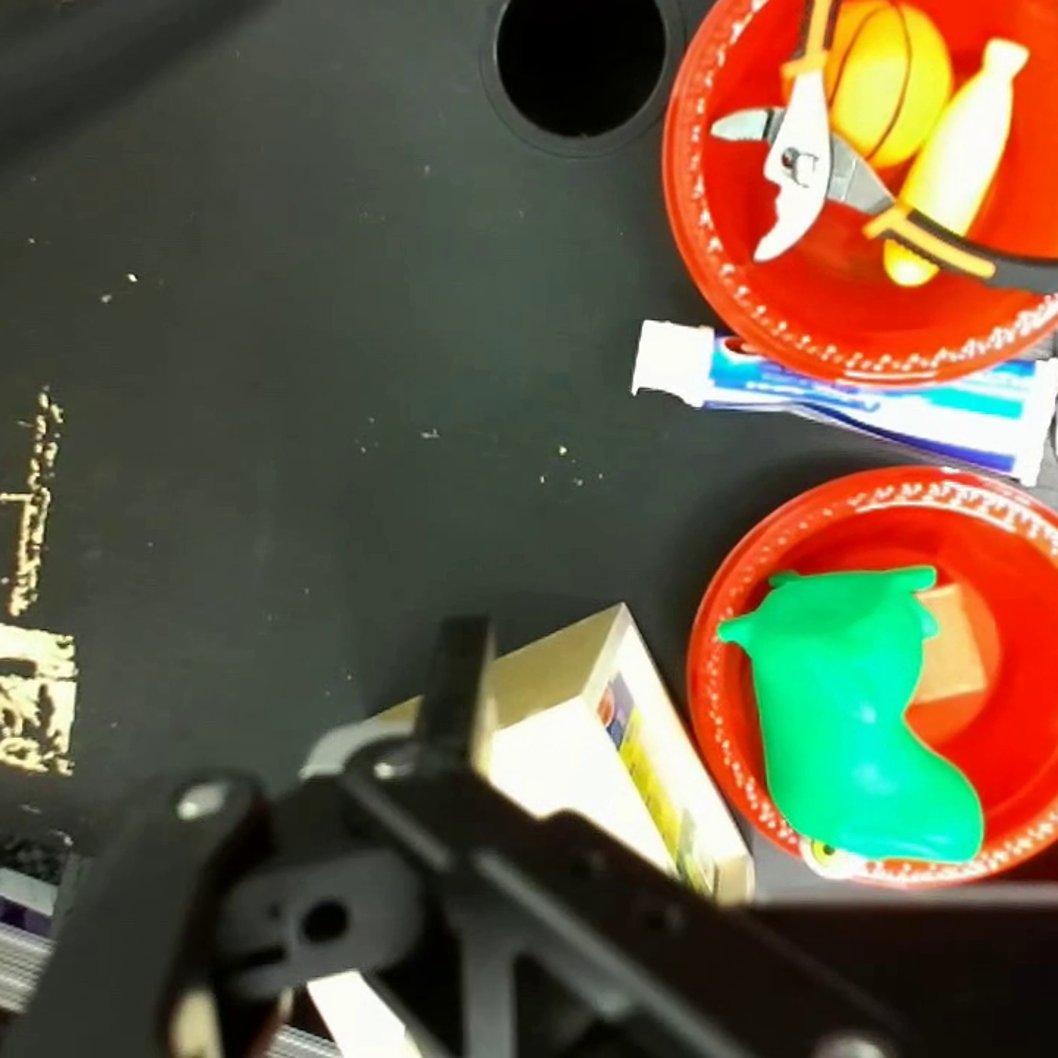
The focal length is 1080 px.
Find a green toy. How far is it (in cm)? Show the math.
Pixel: (841, 722)
Endpoints: (820, 575), (875, 860)
Size in pixels = sqrt((875 - 820)**2 + (860 - 575)**2) = 290 px
True size ~ 10.7 cm
Depth = focal length * true size / size in pixels = 1080 * 10.7 / 290 = 39.8 cm
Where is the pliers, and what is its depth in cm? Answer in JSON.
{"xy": [800, 159], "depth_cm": 40.0}
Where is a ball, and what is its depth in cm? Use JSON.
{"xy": [883, 88], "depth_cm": 38.9}
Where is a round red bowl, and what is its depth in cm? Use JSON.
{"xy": [1048, 116], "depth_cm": 41.1}
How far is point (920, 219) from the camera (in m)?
0.392
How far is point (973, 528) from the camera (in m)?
0.423
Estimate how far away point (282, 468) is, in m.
0.501
